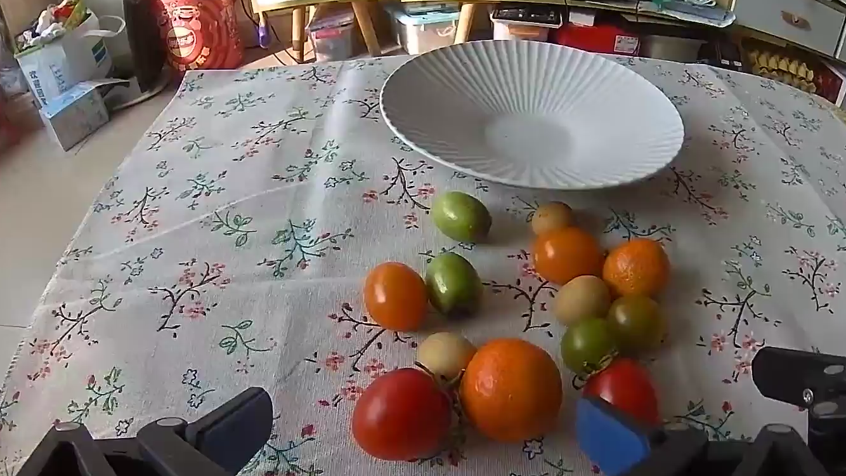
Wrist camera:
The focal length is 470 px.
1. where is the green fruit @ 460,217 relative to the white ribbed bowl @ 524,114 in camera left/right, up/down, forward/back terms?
2.3 inches left, 3.7 inches down, 3.4 inches back.
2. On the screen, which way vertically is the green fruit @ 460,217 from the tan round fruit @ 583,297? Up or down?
Up.
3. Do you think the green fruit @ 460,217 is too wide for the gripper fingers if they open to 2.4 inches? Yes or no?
No.
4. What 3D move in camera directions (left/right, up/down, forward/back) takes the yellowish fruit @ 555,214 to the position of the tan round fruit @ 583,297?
0.1 inches right, 1.7 inches down, 1.4 inches back.
